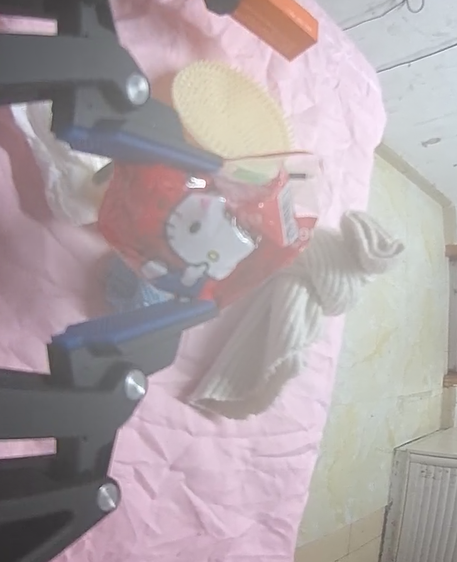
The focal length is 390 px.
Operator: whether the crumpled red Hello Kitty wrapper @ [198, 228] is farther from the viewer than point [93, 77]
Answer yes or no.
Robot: yes
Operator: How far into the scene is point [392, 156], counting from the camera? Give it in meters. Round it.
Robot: around 1.76 m
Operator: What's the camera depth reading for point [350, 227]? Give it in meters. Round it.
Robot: around 0.20 m
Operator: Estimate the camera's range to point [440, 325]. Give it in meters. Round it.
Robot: around 2.07 m
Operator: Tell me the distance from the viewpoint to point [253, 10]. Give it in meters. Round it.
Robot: around 0.17 m
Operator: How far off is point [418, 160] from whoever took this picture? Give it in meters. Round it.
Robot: around 1.77 m
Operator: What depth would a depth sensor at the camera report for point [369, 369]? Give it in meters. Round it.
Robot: around 1.58 m
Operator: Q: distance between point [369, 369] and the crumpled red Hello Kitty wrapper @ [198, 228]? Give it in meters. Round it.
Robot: around 1.65 m
